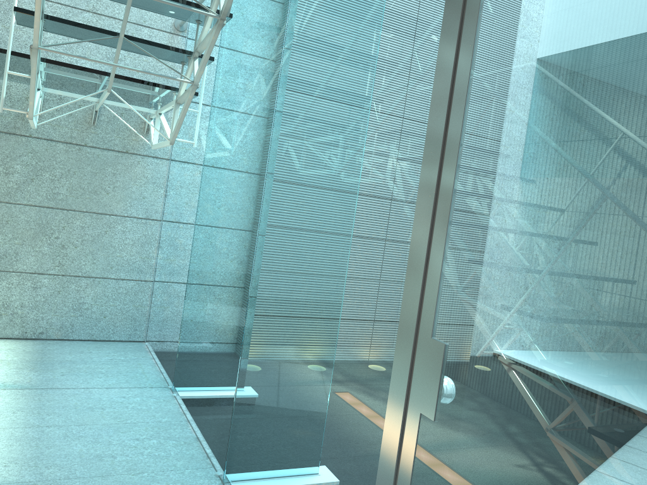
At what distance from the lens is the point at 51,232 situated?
340 cm

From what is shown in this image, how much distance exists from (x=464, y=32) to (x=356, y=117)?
42 centimetres

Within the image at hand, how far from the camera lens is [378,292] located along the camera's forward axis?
124 cm

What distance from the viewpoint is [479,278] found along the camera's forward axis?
0.96m

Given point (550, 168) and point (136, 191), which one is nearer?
point (550, 168)

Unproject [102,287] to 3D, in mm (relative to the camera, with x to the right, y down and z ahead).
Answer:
(-1403, 405, 3547)

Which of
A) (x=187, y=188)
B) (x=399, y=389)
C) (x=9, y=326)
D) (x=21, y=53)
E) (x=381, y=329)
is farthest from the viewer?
(x=9, y=326)

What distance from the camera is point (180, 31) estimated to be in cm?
363

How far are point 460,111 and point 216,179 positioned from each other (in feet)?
5.55

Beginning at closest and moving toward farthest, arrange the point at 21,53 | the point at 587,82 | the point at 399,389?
the point at 587,82
the point at 399,389
the point at 21,53

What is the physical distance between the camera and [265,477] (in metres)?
1.67

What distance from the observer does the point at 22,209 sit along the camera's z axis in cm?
332

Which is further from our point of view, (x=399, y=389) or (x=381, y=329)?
(x=381, y=329)

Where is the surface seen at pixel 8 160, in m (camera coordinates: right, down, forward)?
(-1.84, -0.36, 3.27)

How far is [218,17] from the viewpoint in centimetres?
214

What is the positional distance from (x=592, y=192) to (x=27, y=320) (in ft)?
11.3

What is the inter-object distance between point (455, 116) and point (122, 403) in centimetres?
221

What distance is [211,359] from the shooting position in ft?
7.54

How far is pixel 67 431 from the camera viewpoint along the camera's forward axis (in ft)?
7.35

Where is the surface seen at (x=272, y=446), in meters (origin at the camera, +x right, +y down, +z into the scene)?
(-0.15, 0.66, 1.65)

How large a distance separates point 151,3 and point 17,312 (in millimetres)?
2077

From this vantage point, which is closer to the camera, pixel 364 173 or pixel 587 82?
pixel 587 82

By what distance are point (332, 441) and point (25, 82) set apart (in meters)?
2.85
